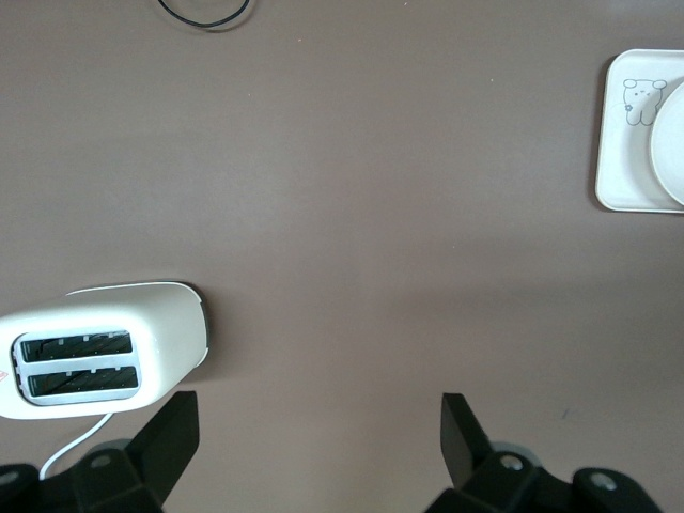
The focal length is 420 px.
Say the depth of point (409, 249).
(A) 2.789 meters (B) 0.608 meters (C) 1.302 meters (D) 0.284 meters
(B)
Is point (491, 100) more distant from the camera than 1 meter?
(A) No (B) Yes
(A)
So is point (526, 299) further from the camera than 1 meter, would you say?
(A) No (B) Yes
(A)
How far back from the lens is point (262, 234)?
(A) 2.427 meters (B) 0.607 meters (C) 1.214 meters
(B)
